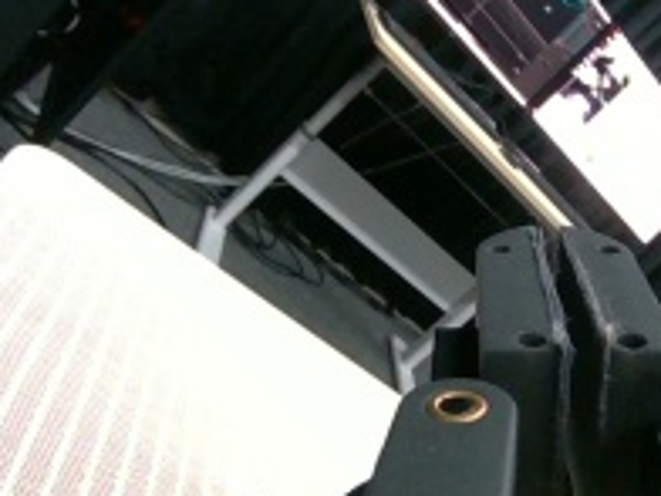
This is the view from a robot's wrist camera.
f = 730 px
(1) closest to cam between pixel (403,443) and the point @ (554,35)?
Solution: pixel (403,443)
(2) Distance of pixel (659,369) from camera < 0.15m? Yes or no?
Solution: Yes
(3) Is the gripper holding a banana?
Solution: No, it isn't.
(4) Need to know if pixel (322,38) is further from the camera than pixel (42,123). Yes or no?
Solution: Yes
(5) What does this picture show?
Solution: A tilted view past dark gripper jaws shows a bright white surface, a grey-legged table, loose cables on the floor and a glowing panel in the top right.
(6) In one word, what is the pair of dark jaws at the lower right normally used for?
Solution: Gripping
